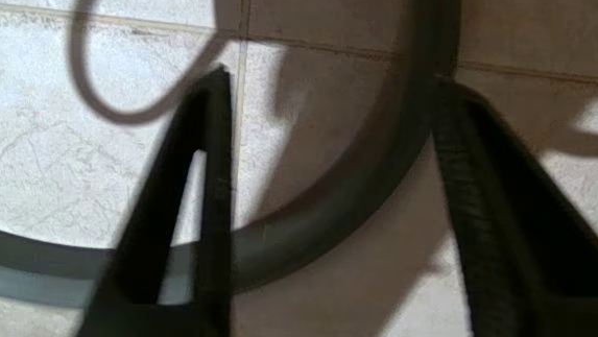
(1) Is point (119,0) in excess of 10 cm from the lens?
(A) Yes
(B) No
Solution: A
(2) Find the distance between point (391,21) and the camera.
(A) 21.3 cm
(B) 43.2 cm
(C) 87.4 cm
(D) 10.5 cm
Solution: A
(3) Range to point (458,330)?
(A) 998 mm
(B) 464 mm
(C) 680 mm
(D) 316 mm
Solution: D
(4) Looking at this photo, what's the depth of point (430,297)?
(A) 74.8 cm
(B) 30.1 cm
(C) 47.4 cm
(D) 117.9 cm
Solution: B
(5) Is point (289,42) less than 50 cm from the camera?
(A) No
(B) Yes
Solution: B
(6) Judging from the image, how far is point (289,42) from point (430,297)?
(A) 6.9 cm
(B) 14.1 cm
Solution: B
